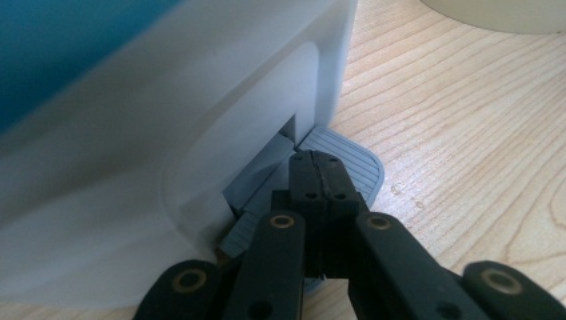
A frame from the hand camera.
[INFO] the spot at pixel [402, 294]/the spot at pixel [283, 164] farther from lens: the spot at pixel [283, 164]
[INFO] the spot at pixel [434, 88]/the spot at pixel [409, 215] farther from lens: the spot at pixel [434, 88]
[INFO] the spot at pixel [369, 231]/the grey pedal at pixel [357, 167] farther from lens: the grey pedal at pixel [357, 167]
[INFO] estimated 3D distance, the spot at pixel [402, 294] to the grey pedal at pixel [357, 167]: 2.8 inches
[INFO] the spot at pixel [256, 99] depth value: 3.2 inches
